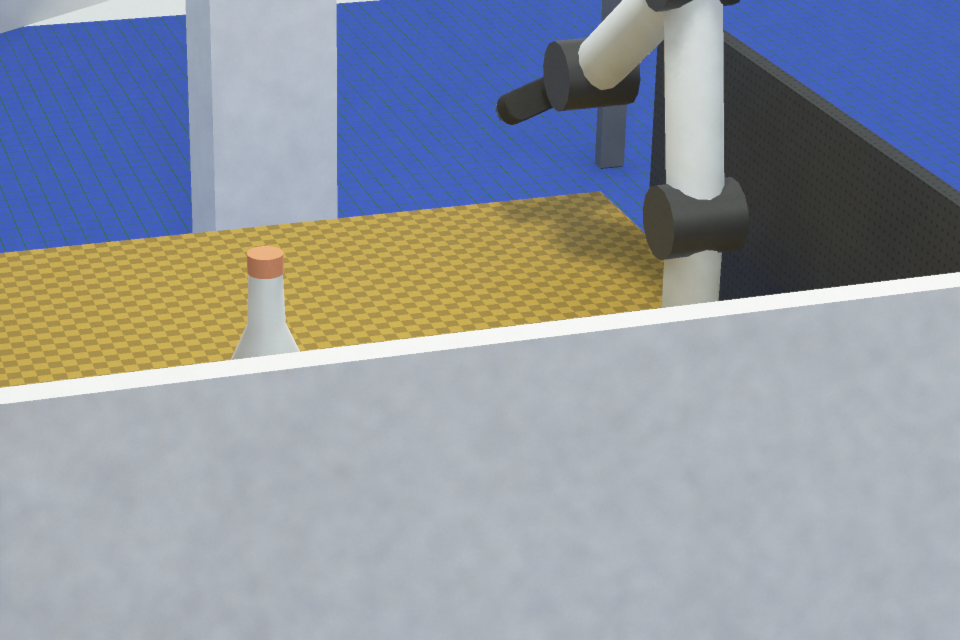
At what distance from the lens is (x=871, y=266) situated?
2.360 m

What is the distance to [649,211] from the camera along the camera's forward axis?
237.3cm

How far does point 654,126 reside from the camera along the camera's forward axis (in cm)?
286.8

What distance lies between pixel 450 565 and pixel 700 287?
3.443 feet

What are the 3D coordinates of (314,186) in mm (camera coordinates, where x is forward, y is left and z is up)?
(4388, 317, 255)

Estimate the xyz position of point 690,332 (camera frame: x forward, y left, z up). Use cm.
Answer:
(135.5, -12.4, -0.7)

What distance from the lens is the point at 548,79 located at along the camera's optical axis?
2.559 meters

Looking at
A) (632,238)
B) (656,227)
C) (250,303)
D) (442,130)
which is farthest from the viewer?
(442,130)

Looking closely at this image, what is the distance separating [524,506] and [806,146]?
1190 mm

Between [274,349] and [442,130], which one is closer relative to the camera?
[274,349]

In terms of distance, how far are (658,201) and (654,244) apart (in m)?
0.049

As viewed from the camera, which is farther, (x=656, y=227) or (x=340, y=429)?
(x=656, y=227)

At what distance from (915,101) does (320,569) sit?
476.2cm

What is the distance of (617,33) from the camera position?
7.918ft

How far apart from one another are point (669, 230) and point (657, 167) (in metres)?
0.553

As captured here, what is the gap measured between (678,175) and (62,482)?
1.181 meters

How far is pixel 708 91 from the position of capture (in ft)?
7.569

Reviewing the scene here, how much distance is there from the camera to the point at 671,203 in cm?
232.3

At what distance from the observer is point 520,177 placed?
5.320m

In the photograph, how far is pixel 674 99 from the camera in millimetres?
2316

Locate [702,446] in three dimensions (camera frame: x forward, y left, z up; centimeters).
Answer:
(139.1, -13.5, -7.7)

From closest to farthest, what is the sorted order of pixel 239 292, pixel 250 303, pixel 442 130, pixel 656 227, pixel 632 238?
pixel 250 303 → pixel 656 227 → pixel 239 292 → pixel 632 238 → pixel 442 130

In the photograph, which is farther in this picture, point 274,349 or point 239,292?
point 239,292
